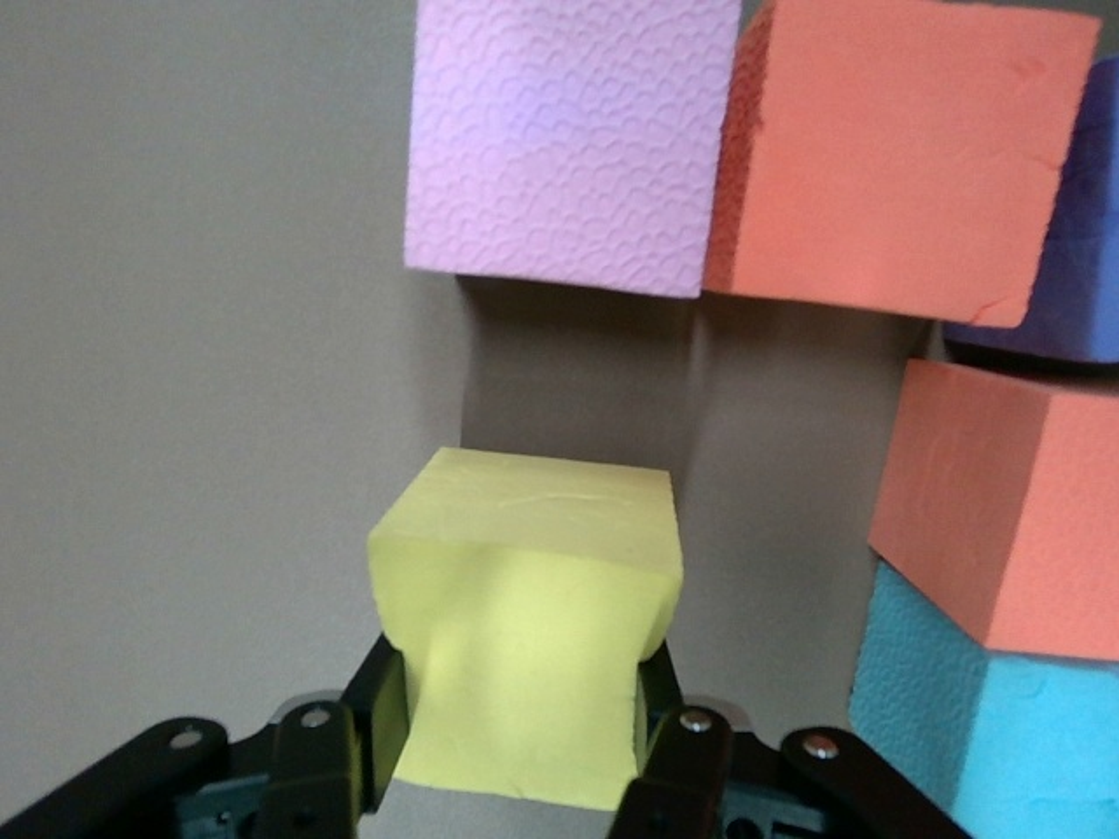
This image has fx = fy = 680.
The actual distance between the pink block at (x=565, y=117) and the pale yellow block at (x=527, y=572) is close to 8.7 centimetres.
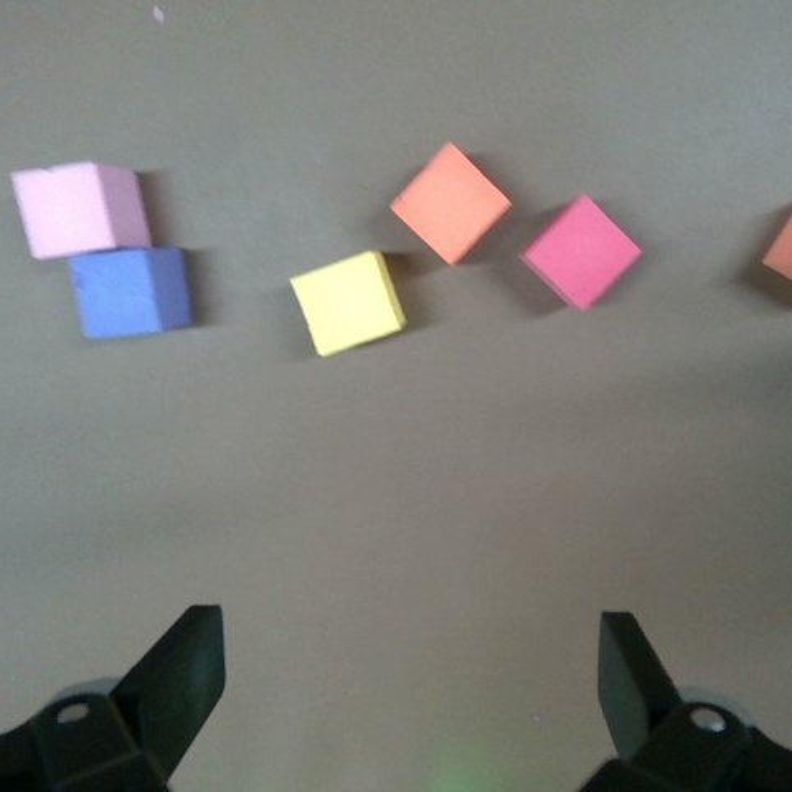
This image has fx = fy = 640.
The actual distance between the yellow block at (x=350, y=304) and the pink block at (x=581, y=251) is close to 17.2 centimetres.
